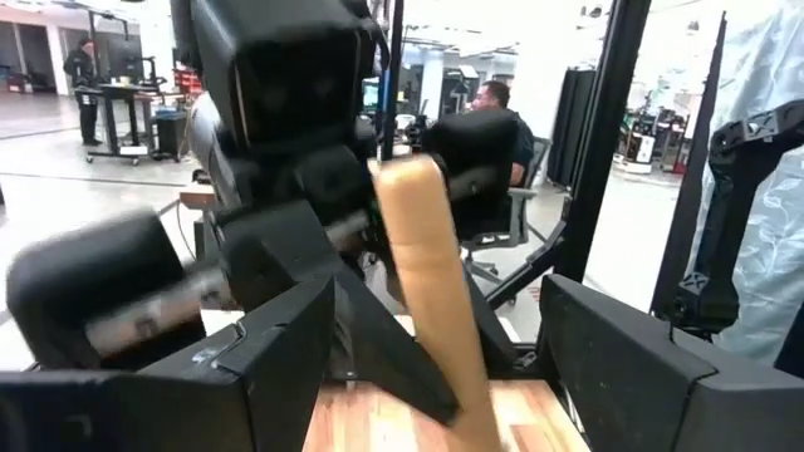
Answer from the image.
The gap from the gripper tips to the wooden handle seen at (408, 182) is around 3.3 centimetres.
